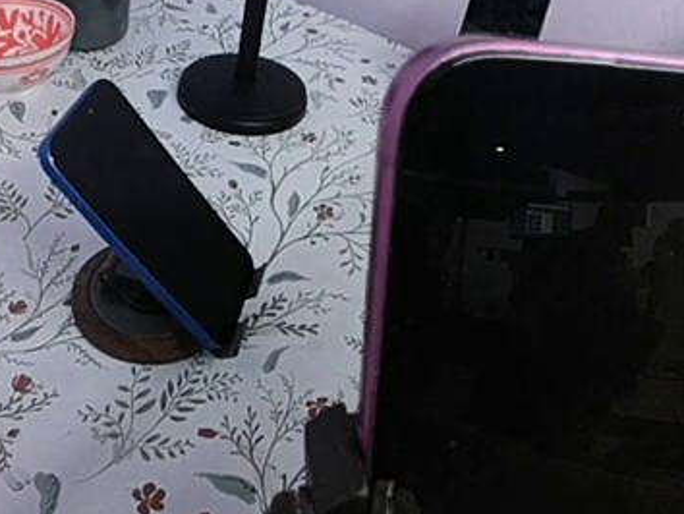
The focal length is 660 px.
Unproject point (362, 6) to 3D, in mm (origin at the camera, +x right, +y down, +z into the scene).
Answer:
(24, -296, 743)

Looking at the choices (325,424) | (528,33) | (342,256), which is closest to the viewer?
(325,424)

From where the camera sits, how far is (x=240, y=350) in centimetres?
36.8

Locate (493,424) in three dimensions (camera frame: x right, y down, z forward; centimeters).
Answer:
(2.3, 2.5, 9.6)

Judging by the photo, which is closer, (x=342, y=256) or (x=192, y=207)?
(x=192, y=207)

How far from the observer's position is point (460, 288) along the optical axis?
85mm

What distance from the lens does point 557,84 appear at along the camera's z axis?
2.95 inches

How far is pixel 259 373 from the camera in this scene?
361 mm

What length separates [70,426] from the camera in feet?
1.01

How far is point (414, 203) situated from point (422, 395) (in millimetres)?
29

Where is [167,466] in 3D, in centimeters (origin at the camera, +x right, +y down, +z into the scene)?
(-8.5, 10.5, 30.8)

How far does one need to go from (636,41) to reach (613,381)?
2.060ft

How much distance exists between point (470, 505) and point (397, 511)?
0.069 feet

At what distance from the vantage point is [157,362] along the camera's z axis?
1.140 feet

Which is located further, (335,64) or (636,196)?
(335,64)

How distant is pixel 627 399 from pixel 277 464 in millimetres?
253

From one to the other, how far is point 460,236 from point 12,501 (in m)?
0.28

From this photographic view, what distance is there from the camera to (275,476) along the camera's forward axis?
1.047 feet

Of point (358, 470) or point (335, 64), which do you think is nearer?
point (358, 470)

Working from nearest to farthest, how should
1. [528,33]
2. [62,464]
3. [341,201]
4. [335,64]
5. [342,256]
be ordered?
[62,464] < [342,256] < [341,201] < [528,33] < [335,64]

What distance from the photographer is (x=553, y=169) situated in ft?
0.26

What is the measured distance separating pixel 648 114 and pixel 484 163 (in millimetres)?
24

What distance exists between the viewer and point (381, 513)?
0.09m
